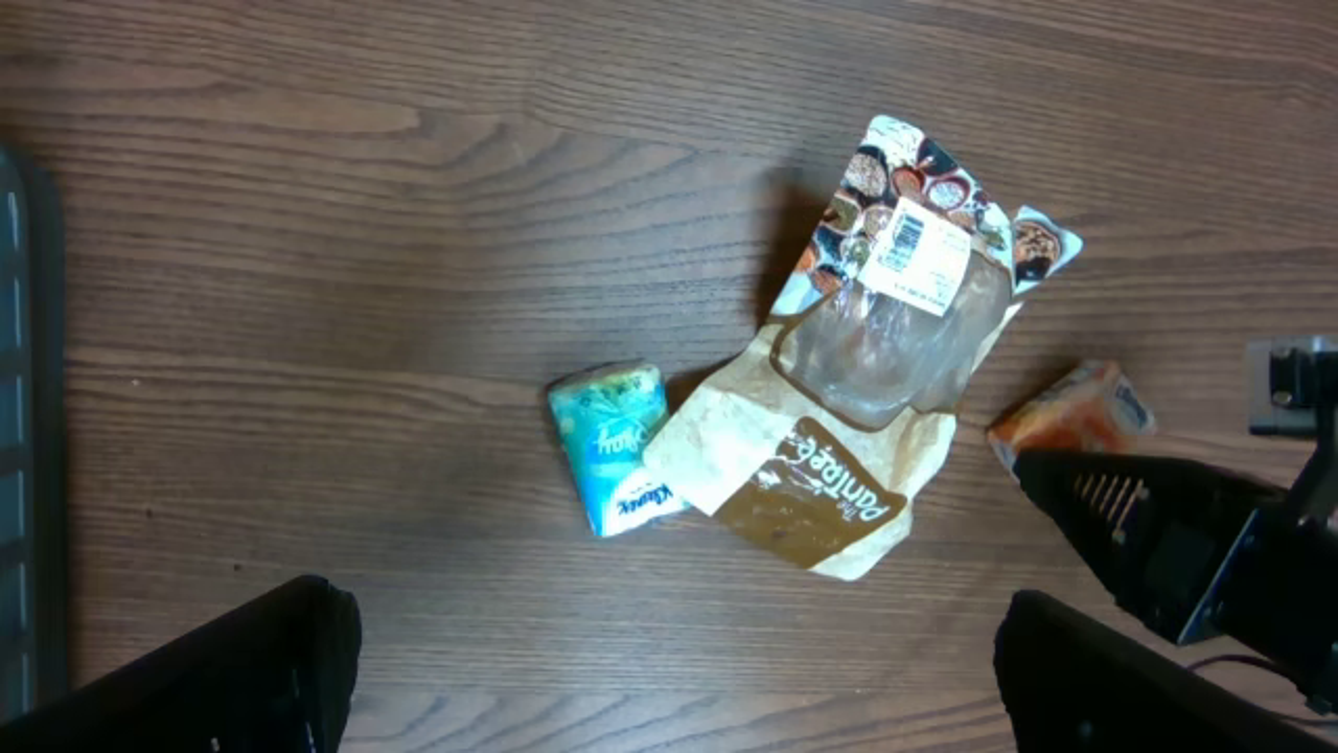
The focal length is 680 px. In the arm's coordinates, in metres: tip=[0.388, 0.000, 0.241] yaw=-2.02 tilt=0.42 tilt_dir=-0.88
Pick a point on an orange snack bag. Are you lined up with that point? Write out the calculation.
Orange snack bag: pixel (1090, 417)
Going straight down, the gripper lands at: (580, 417)
Offset right in the picture: about 0.266 m
Offset up in the picture: about -0.002 m
Picture right, in the arm's axes = (cos(yaw), sin(yaw)) = (cos(-2.02), sin(-2.02)) = (-0.434, -0.901)
Picture up, in the arm's axes = (-sin(yaw), cos(yaw)) = (0.901, -0.434)
Move = offset right * picture right + offset up * picture up = 0.266 * (-0.434, -0.901) + (-0.002) * (0.901, -0.434) = (-0.117, -0.239) m
Goal = tip + move = (0.388, 0.000) + (-0.117, -0.239) = (0.271, -0.239) m
Length of the move = sqrt((-0.117)^2 + (-0.239)^2) = 0.266 m
Lined up (within 0.02 m)? 0.266 >= 0.02, so no
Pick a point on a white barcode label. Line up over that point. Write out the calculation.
White barcode label: pixel (912, 270)
Going straight down, the gripper lands at: (580, 417)
Offset right in the picture: about 0.141 m
Offset up in the picture: about 0.068 m
Picture right, in the arm's axes = (cos(yaw), sin(yaw)) = (cos(-2.02), sin(-2.02)) = (-0.434, -0.901)
Picture up, in the arm's axes = (-sin(yaw), cos(yaw)) = (0.901, -0.434)
Move = offset right * picture right + offset up * picture up = 0.141 * (-0.434, -0.901) + 0.068 * (0.901, -0.434) = (0.000, -0.157) m
Goal = tip + move = (0.388, 0.000) + (0.000, -0.157) = (0.388, -0.157) m
Length of the move = sqrt(0.000^2 + (-0.157)^2) = 0.157 m
Lined up before the move (within 0.02 m)? 0.157 >= 0.02, so no
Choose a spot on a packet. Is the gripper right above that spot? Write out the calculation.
Packet: pixel (801, 446)
Going straight down, the gripper lands at: (580, 417)
Offset right in the picture: about 0.097 m
Offset up in the picture: about -0.011 m
Picture right, in the arm's axes = (cos(yaw), sin(yaw)) = (cos(-2.02), sin(-2.02)) = (-0.434, -0.901)
Picture up, in the arm's axes = (-sin(yaw), cos(yaw)) = (0.901, -0.434)
Move = offset right * picture right + offset up * picture up = 0.097 * (-0.434, -0.901) + (-0.011) * (0.901, -0.434) = (-0.052, -0.083) m
Goal = tip + move = (0.388, 0.000) + (-0.052, -0.083) = (0.336, -0.083) m
Length of the move = sqrt((-0.052)^2 + (-0.083)^2) = 0.098 m
Lined up (within 0.02 m)? 0.098 >= 0.02, so no
